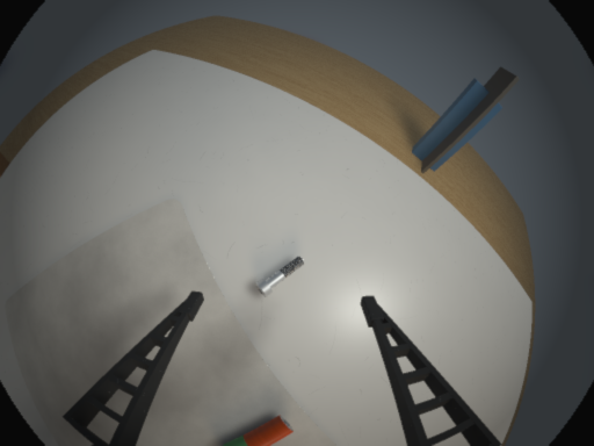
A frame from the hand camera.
How far away does the bolt seen at (279, 277) sit from the point where this was shot (centimetres)?
=> around 17.7 cm
Between the bolt seen at (279, 277) and the spot at (174, 67), how far is it (centimetres)?
=> around 44.7 cm
Estimate how far from the lens the battery seen at (265, 433) is. Answer in centimetres.
=> around 10.7 cm
How far are the spot at (182, 224) and the battery seen at (265, 433) from each other (centimetres)?
=> around 20.5 cm
How far into the scene is the spot at (111, 229), counting from the camera (centimetres)?
=> around 15.6 cm
The spot at (135, 114) from the spot at (232, 343), distance (centimetres)?
=> around 33.9 cm
farther from camera: the spot at (273, 326) or the spot at (135, 114)?
=> the spot at (135, 114)
